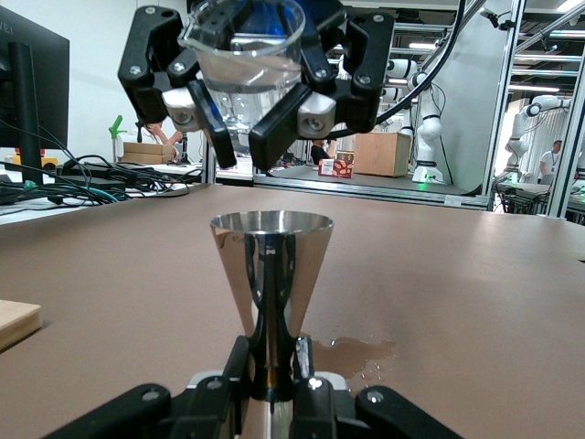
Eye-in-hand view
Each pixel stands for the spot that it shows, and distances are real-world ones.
The Euclidean distance from the spot at (376,366) to the spot at (25,77) measures thirty-eight inches.
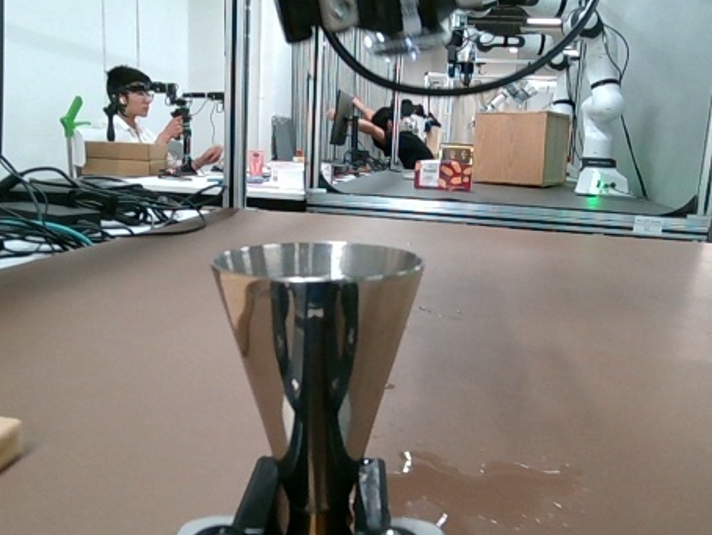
The Euclidean distance from the spot at (449,179) to the spot at (359,254) measures ninety inches.
